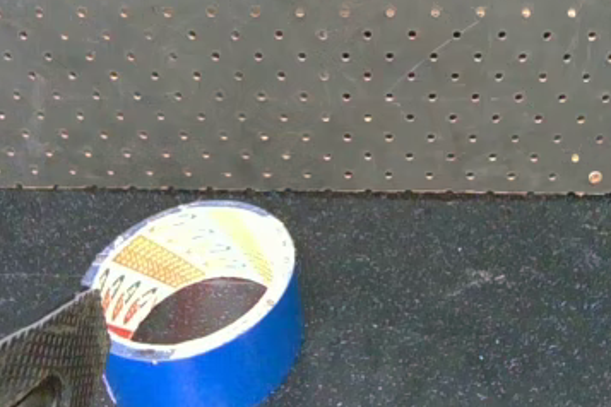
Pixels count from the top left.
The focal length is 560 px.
Question: If you counted objects on each side of the photo's vertical midline, which side's count, right or left, would include the tape roll seen at column 201, row 310?
Answer: Left

Question: Suppose the tape roll seen at column 201, row 310 stays put and the gripper edges left from the camera's view. Does the gap between them shrink?
Answer: Yes

